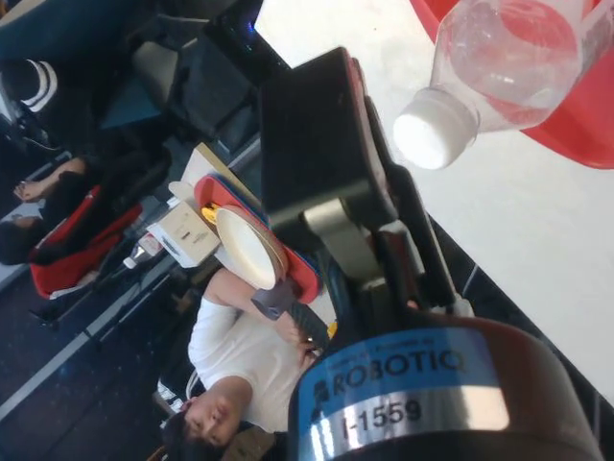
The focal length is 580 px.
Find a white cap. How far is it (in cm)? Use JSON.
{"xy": [428, 129], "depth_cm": 24.7}
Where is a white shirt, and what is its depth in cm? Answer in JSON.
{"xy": [240, 355], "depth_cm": 194.9}
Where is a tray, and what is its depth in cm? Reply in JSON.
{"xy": [585, 125], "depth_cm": 46.7}
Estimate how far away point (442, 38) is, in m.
0.271
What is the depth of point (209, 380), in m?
1.984
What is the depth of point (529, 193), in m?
0.575
